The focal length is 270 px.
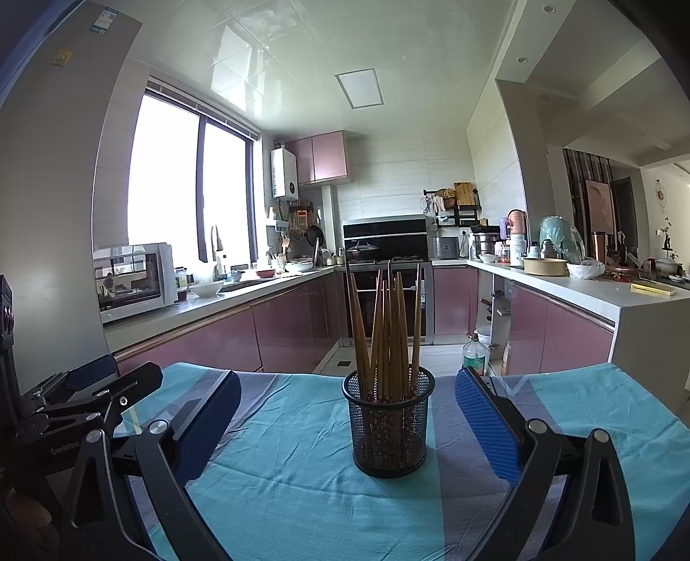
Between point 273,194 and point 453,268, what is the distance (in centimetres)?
194.0

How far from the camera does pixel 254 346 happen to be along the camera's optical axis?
1.187 metres

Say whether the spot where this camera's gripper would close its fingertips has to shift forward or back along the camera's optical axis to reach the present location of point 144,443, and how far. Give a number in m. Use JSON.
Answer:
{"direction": "back", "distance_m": 0.078}

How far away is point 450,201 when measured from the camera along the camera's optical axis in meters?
2.633

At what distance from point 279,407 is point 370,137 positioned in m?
3.179

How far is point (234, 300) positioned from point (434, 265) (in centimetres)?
182.5

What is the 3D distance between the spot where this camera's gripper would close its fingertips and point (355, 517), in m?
0.164

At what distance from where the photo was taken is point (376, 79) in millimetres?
1618

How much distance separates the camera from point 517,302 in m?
1.143

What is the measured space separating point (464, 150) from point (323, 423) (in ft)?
10.535

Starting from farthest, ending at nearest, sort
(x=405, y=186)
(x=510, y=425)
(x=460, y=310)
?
(x=405, y=186) → (x=460, y=310) → (x=510, y=425)

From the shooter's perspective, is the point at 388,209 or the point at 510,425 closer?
the point at 510,425

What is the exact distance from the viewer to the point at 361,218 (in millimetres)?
2968

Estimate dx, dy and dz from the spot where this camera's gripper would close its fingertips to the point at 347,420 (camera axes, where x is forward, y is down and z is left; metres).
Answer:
(0.200, 0.128, 0.000)

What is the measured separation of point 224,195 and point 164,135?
844 mm

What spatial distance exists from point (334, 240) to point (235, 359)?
2214 mm

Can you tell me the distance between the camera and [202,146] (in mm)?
1649

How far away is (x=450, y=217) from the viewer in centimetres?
268.7

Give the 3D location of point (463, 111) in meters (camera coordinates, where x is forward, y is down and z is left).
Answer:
(2.007, -1.911, -1.184)

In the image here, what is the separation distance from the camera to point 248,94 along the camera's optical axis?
5.351 feet

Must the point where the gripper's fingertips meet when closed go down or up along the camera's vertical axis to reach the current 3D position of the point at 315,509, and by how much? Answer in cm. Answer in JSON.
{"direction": "down", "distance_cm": 15.7}

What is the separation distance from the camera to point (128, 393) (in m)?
0.124

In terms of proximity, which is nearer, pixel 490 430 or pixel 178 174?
pixel 490 430

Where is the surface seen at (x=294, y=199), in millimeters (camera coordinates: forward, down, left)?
(2730, -1093, 582)

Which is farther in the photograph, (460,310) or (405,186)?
(405,186)

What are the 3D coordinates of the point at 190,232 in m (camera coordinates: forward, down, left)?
(1.642, -0.479, 1.141)

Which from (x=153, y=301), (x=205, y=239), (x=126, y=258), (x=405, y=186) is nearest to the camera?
(x=126, y=258)
